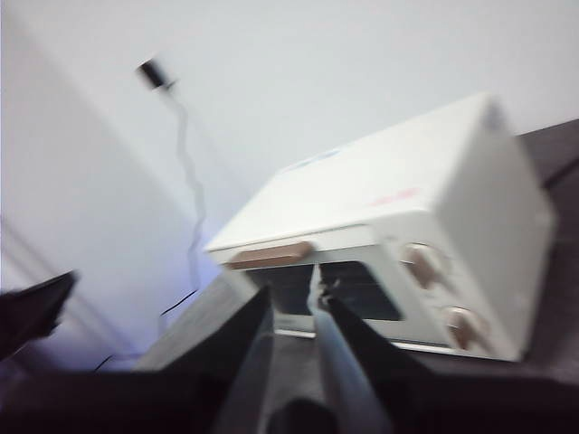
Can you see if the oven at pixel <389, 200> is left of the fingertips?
No.
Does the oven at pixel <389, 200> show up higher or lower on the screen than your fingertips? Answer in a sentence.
In the 2D image, the oven at pixel <389, 200> appears higher than the fingertips.
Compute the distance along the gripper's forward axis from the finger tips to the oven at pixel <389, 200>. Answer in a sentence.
Along the tool axis, the oven at pixel <389, 200> sits beyond the tool tip by 8.3 in.
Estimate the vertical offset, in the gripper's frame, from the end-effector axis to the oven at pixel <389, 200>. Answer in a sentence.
The up/down offset of the oven at pixel <389, 200> from the tool axis, in the gripper's frame, is 1.6 in down.
